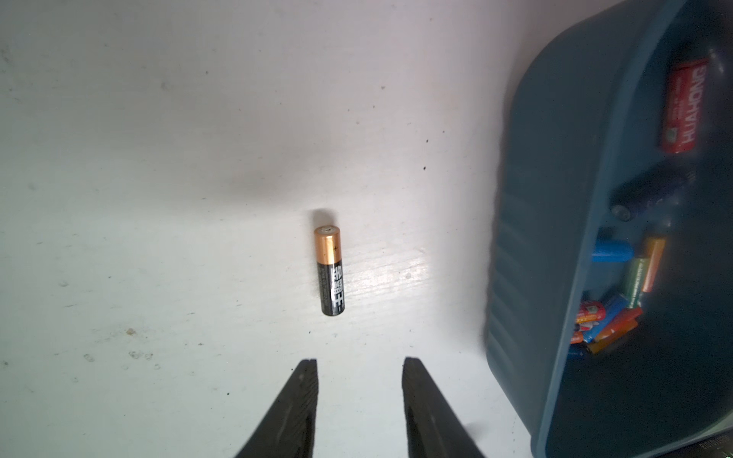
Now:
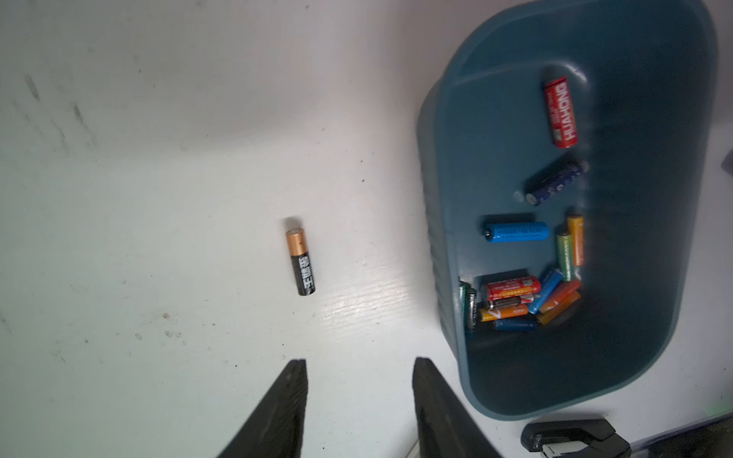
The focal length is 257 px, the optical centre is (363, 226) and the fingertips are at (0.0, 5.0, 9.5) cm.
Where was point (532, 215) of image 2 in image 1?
[611, 230]
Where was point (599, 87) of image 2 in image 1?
[728, 81]
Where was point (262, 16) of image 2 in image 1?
out of view
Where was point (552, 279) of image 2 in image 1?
[615, 305]
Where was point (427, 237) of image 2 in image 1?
[489, 248]
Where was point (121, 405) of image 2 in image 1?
[63, 441]
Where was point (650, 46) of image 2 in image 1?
out of view
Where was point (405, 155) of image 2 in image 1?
[484, 139]
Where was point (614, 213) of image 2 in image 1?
[704, 238]
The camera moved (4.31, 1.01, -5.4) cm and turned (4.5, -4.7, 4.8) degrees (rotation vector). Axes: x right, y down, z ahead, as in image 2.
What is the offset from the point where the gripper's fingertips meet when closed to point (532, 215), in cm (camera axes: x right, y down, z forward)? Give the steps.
Match in image 1: (611, 230)
Lens distortion: small
Without the rotation = (611, 230) rotated by (-4.5, 4.7, -4.8) degrees = (656, 228)
Shift in x = 656 - 532 = 124 px
Pixels from centre = 656 - 363 = 293 px
Depth = (focal length × move right - pixels from centre × move ahead) / shift = (257 × 4.31 - 293 × (-5.4)) / 124 = (1107.67 - (-1582.2)) / 124 = 2689.87 / 124 = 21.7 cm
Right of the camera = (x - centre x) × depth / focal length = (532 - 363) × 21.7 / 257 = 14.3 cm
Down from the camera = (y - centre y) × depth / focal length = (215 - 226) × 21.7 / 257 = -0.9 cm
Offset = (right, down, depth) - fingertips = (14.3, -0.9, 21.7) - (0.0, 5.0, 9.5) = (14.3, -5.9, 12.2) cm
If I closed now, would that point be between the fingertips? no
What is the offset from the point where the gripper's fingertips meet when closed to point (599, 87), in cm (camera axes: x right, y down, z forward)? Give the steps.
Match in image 1: (728, 81)
Lens distortion: small
Without the rotation = (728, 81) rotated by (-4.5, 4.7, -4.8) degrees = (765, 57)
Shift in x = 765 - 599 = 166 px
Pixels from centre = 765 - 363 = 402 px
Depth = (focal length × move right - pixels from centre × move ahead) / shift = (257 × 4.31 - 402 × (-5.4)) / 166 = (1107.67 - (-2170.8)) / 166 = 3278.47 / 166 = 19.7 cm
Right of the camera ≈ 18.1 cm
Down from the camera ≈ -9.9 cm
Offset = (right, down, depth) - fingertips = (18.1, -9.9, 19.7) - (0.0, 5.0, 9.5) = (18.1, -14.9, 10.2) cm
If I closed now, would that point be between the fingertips? no
